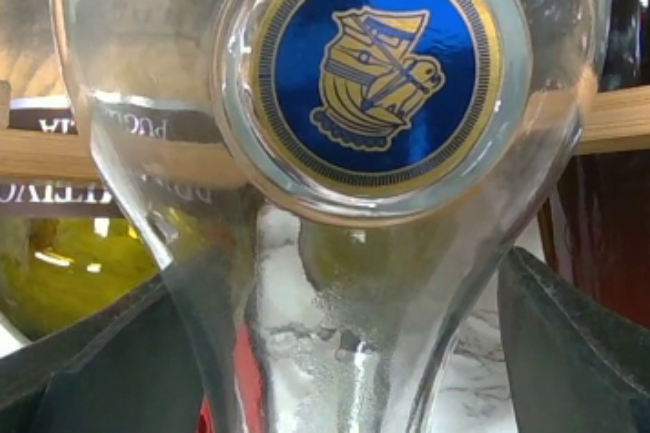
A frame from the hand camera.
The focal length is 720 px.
Gripper's trailing side when heading for the wine bottle at (641, 228), camera view: right or left?
=> left
To make the centring error on the wine bottle at (641, 228) worse, should the camera be rotated right or left?
=> left
